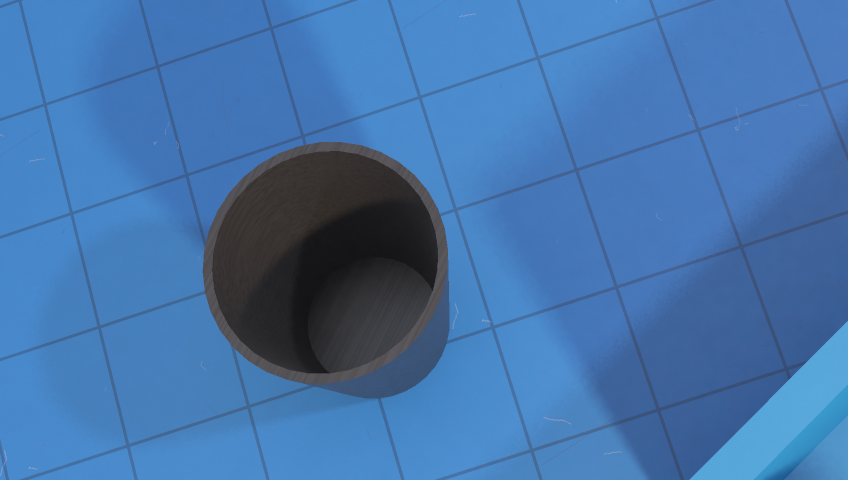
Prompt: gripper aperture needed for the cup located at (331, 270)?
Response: 0.076 meters.

